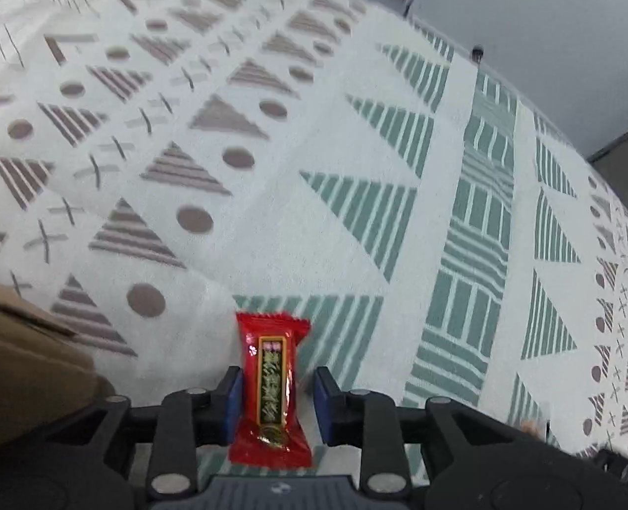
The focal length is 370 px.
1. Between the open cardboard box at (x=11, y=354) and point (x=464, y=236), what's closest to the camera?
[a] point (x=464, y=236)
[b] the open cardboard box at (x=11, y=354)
[b] the open cardboard box at (x=11, y=354)
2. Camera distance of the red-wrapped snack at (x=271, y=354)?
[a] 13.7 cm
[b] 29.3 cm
[a] 13.7 cm
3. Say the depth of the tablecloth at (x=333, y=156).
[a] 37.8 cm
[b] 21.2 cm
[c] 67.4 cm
[b] 21.2 cm
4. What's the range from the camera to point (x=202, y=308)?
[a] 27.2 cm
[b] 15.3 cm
[b] 15.3 cm
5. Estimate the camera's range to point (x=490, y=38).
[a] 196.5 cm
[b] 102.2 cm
[b] 102.2 cm
